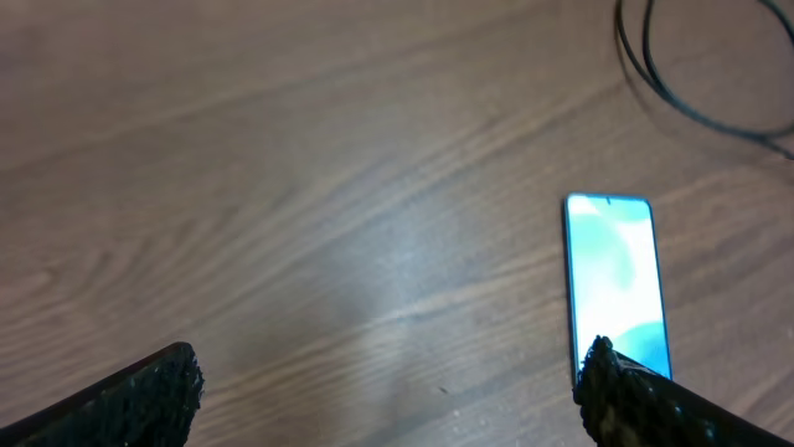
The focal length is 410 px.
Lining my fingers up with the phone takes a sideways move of 17 cm to the right.
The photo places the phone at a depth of 31 cm.
